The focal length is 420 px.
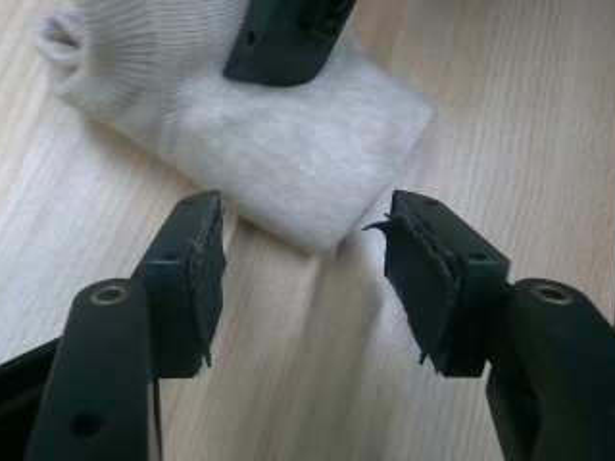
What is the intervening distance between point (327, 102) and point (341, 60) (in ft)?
0.04

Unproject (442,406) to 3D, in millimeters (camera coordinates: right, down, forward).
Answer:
(36, 47, 113)

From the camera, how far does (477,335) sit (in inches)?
2.97

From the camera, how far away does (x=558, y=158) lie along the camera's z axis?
0.443 feet

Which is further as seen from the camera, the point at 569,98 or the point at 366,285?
the point at 569,98

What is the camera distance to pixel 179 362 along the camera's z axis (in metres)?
0.07

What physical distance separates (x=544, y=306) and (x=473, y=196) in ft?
0.22

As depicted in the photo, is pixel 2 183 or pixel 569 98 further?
pixel 569 98

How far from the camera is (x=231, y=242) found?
0.11 m

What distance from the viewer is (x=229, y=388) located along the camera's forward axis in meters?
0.11

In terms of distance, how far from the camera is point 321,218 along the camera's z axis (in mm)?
94

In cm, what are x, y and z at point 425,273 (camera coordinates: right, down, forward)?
(2.3, 0.8, 8.2)

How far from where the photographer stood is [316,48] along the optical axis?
0.09m

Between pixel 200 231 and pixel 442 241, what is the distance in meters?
0.04

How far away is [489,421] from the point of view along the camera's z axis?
0.373ft

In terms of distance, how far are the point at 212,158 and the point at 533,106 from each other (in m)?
0.11

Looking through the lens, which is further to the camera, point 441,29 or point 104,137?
point 441,29

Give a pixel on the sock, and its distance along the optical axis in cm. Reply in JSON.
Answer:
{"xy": [283, 156], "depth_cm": 9.1}
